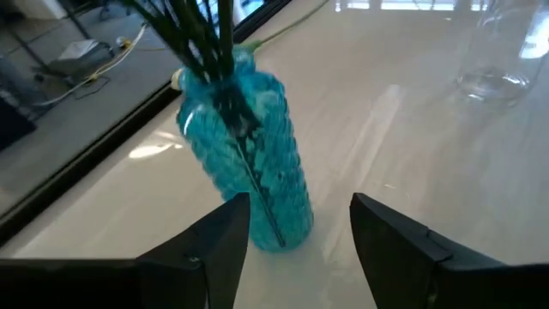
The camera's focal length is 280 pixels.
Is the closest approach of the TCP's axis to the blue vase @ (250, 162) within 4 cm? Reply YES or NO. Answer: YES
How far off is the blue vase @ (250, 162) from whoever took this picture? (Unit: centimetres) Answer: The depth is 12.3 cm.
